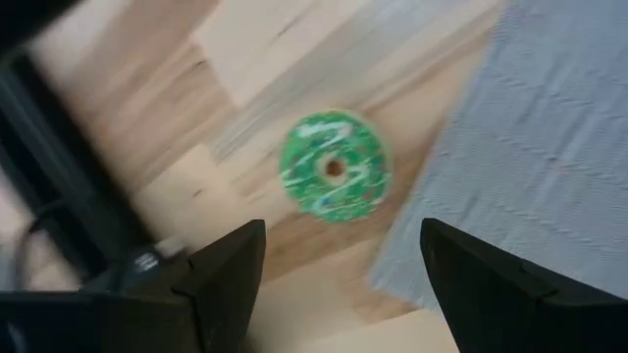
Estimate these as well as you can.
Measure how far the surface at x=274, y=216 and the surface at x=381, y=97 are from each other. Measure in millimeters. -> 83
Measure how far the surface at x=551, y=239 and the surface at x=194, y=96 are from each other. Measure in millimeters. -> 179
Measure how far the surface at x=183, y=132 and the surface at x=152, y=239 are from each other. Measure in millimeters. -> 80
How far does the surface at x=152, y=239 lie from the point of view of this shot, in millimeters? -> 207
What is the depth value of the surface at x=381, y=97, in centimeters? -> 13.6
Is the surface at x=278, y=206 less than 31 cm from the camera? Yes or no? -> yes
